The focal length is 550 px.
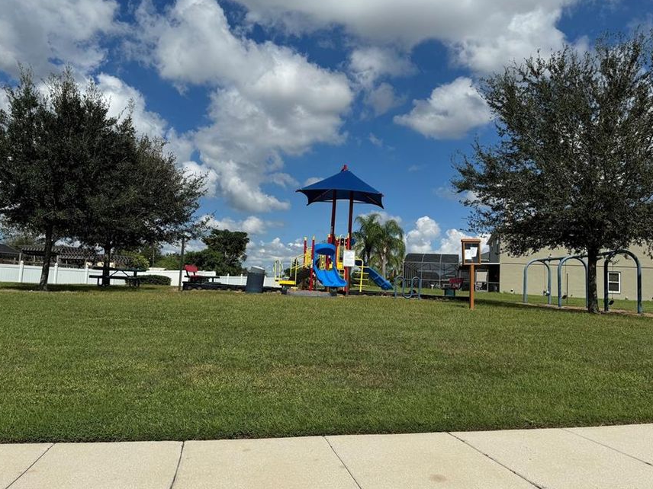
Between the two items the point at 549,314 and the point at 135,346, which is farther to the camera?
the point at 549,314

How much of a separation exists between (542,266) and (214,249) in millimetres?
42910

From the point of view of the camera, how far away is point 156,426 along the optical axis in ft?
16.7

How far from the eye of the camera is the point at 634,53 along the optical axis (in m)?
17.3

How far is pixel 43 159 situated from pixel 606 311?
2175 centimetres

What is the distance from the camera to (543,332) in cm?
1178

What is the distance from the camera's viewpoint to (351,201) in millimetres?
26690

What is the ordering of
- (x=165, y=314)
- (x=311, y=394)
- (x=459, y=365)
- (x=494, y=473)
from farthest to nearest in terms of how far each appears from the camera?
(x=165, y=314) → (x=459, y=365) → (x=311, y=394) → (x=494, y=473)

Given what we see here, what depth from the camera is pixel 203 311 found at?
44.9 ft

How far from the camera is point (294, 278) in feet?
91.6

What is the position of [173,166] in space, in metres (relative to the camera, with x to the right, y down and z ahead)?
(-8.38, -4.28, 29.95)

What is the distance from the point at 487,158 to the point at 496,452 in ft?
52.3

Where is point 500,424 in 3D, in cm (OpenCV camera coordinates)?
(181, 188, 567)

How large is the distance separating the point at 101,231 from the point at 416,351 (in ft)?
58.6

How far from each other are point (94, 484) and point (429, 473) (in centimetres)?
247

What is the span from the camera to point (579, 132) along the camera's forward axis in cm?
1774

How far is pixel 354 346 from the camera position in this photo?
29.9 ft

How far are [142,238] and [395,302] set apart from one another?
15840 mm

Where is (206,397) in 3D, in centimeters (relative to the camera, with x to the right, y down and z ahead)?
(-132, 169, 603)

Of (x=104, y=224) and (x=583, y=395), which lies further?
(x=104, y=224)

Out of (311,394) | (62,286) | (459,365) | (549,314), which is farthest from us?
(62,286)

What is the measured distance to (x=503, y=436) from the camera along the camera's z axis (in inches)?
209

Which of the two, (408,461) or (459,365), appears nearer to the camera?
(408,461)
